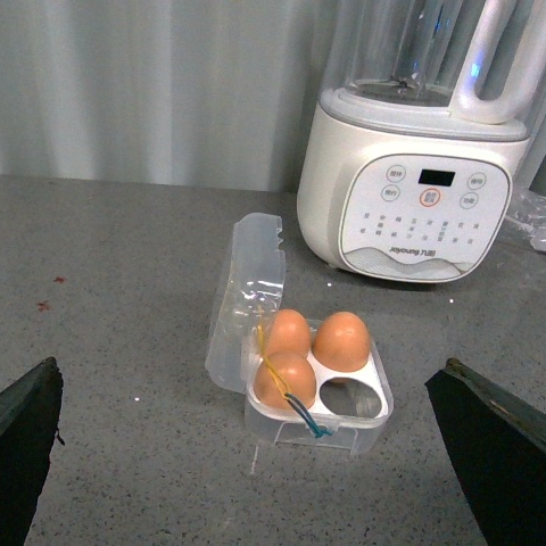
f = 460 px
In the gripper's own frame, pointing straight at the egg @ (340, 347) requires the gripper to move down.
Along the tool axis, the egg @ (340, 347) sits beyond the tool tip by 17.7 centimetres.
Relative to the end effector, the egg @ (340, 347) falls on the right.
